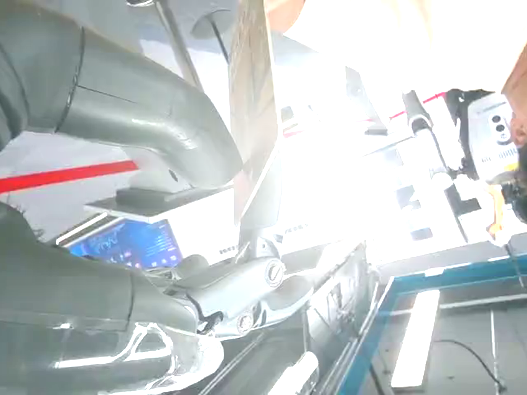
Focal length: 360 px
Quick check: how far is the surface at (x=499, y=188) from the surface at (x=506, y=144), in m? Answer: 0.20
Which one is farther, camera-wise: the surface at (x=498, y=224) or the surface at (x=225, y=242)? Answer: surface at (x=225, y=242)
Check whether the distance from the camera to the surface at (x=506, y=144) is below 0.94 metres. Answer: no
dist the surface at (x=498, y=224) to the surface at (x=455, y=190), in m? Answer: 4.52
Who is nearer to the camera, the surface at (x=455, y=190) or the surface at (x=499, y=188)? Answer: surface at (x=499, y=188)
